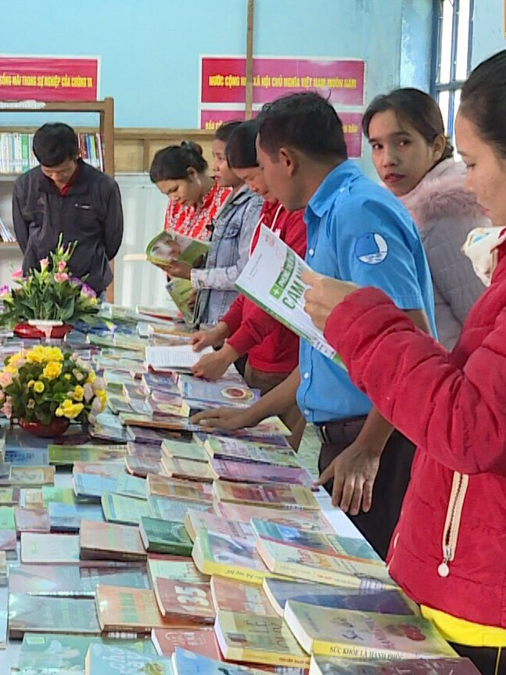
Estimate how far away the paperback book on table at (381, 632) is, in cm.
128.3
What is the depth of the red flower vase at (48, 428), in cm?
235.7
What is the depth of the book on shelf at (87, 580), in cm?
153.9
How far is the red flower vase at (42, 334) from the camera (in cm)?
370.5
